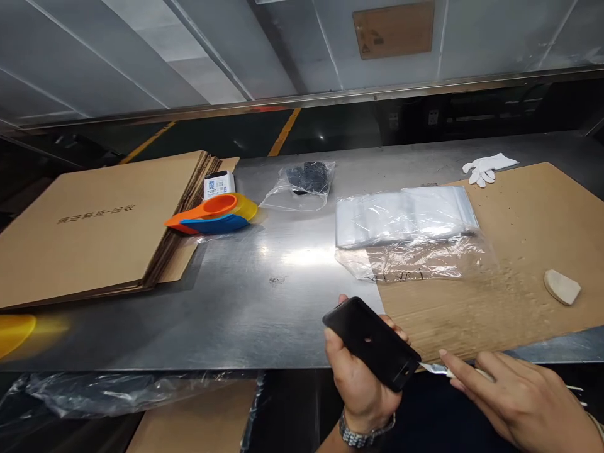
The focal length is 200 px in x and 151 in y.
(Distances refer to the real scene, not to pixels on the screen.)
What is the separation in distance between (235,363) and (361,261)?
0.984ft

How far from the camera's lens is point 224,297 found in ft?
1.644

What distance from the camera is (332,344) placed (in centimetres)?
20.4

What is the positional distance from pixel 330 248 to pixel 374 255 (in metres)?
0.104

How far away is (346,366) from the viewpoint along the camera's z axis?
0.189 metres

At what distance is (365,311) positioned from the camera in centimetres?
22.5

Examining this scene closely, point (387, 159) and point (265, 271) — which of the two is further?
point (387, 159)

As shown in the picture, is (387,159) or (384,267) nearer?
(384,267)

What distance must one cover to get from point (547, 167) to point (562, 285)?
0.394 meters

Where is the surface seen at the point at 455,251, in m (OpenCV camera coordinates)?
(0.283, 0.067, 0.313)

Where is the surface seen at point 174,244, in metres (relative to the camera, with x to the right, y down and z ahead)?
(-0.277, 0.057, 0.649)

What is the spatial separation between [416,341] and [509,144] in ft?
2.274

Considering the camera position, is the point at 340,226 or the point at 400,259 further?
the point at 340,226

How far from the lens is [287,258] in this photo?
48.9 cm

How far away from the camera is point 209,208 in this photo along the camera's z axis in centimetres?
62.0

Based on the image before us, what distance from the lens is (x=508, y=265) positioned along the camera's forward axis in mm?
259

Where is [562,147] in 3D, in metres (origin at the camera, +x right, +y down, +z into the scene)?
(0.664, -0.292, 0.313)

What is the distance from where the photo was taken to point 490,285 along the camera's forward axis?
0.258 metres

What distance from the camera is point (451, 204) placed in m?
0.344

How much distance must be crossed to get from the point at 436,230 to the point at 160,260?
2.043ft

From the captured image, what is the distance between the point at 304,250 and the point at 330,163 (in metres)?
0.352
